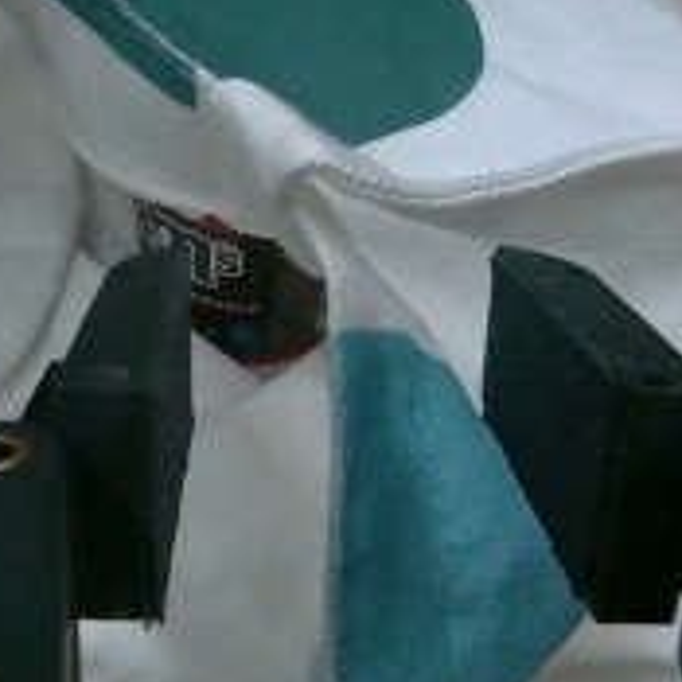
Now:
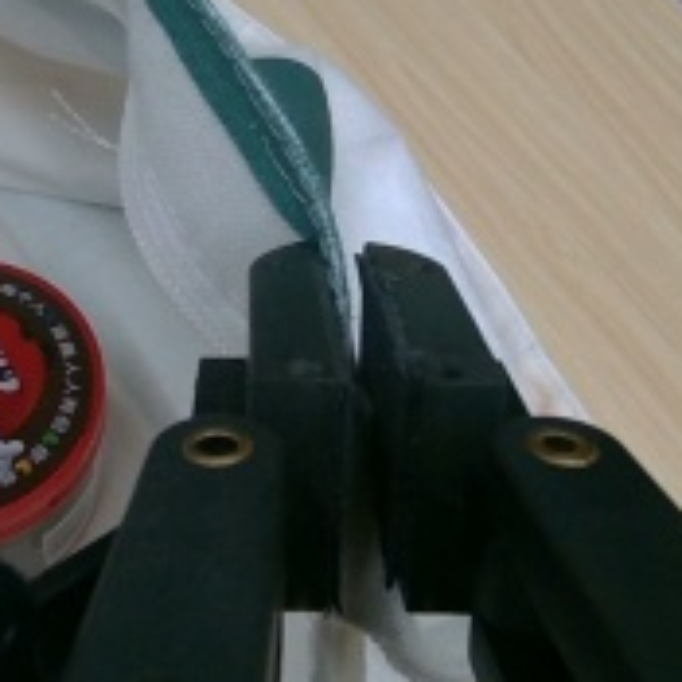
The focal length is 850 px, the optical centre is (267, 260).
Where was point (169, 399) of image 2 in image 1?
[399, 228]
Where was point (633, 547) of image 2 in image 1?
on the gripper
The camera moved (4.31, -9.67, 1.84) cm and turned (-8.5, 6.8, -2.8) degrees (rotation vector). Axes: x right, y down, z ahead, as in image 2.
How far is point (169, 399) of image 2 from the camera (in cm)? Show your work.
In image 1: (399, 228)
Lens distortion: small
Without the rotation = (399, 228) rotated by (8.5, -6.8, 2.8) degrees = (303, 105)
Parallax in y = 105 - 399 = -294 px
Pixels from centre = 105 - 260 = -155 px
Depth = (focal length * move down - pixels from centre * move ahead) / parallax = (850 * (-9.67) - (-155) * 1.84) / (-294) = (-8219.5 - (-285.2)) / (-294) = -7934.3 / (-294) = 27.0 cm
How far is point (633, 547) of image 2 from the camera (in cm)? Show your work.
In image 1: it moves with the camera, so can't triangulate
Depth: about 5.8 cm
